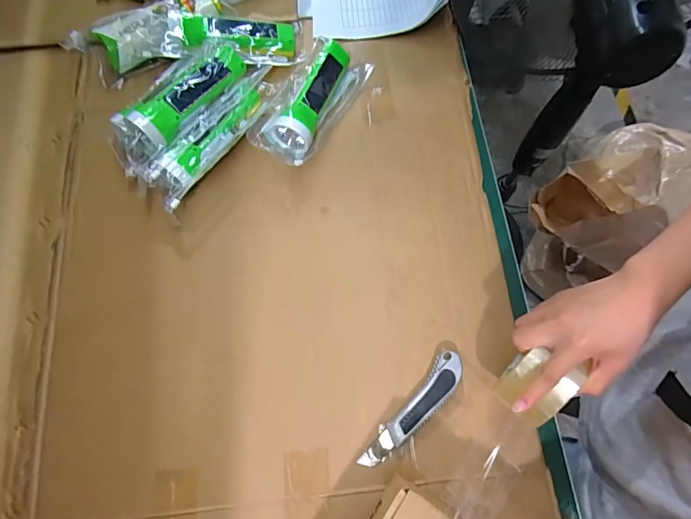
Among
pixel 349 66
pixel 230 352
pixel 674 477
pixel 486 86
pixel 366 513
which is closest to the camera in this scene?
pixel 674 477

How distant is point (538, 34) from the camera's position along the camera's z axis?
0.65m

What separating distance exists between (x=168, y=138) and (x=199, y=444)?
367 mm

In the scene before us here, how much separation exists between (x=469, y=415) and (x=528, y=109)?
142.1 centimetres

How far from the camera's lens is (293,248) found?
552 millimetres

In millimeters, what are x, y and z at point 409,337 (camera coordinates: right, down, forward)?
(79, 95, 515)

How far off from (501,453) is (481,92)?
136.5 centimetres

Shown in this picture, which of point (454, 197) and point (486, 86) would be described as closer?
point (454, 197)

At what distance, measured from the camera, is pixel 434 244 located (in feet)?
1.83

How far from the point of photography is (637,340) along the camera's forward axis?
34.6 cm

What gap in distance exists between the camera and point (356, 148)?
587 mm

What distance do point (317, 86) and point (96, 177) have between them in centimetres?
31.7

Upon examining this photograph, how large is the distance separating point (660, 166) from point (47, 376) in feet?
5.11

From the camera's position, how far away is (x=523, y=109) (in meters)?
1.56

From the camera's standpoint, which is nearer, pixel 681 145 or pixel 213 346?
pixel 213 346

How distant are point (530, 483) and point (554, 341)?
19.5 centimetres

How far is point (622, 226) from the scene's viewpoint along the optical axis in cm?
89.1

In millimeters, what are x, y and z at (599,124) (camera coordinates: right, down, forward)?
(926, -490, 1507)

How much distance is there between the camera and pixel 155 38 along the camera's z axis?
594mm

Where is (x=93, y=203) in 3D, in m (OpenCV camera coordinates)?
(-0.330, -0.074, 0.579)

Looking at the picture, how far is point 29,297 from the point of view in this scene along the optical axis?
1.802ft

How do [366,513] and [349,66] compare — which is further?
[349,66]

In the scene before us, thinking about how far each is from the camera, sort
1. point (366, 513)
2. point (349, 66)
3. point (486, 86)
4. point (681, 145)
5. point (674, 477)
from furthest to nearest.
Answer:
point (486, 86)
point (681, 145)
point (349, 66)
point (366, 513)
point (674, 477)
